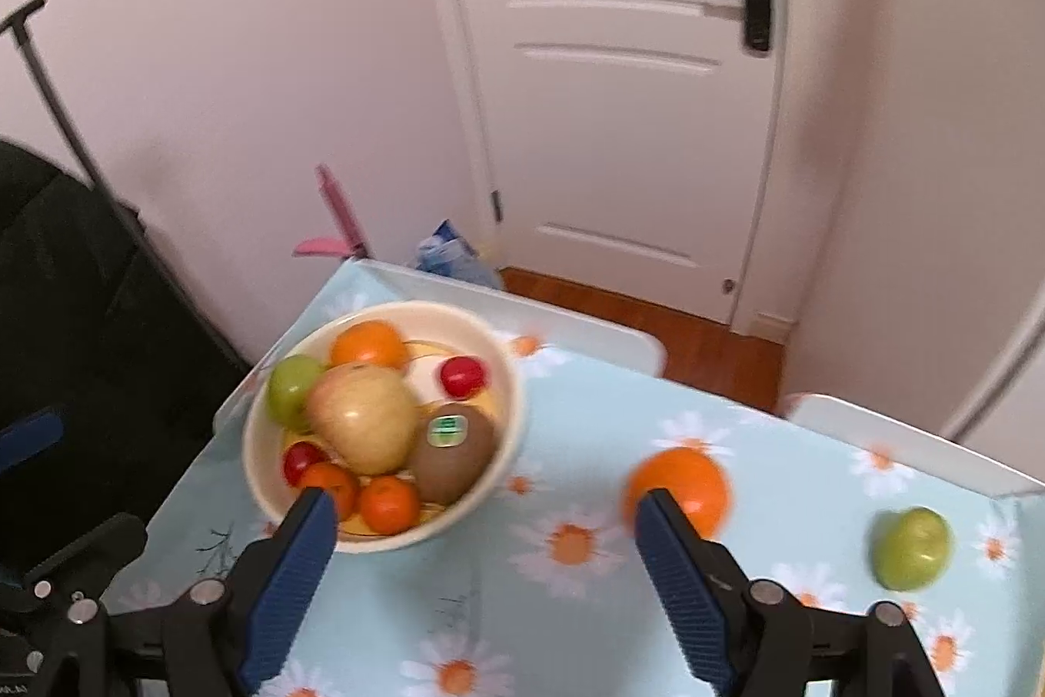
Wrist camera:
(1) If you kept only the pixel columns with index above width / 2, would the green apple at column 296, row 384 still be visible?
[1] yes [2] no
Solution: [2] no
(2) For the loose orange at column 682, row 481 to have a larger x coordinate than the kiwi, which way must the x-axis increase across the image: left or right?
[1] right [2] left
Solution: [1] right
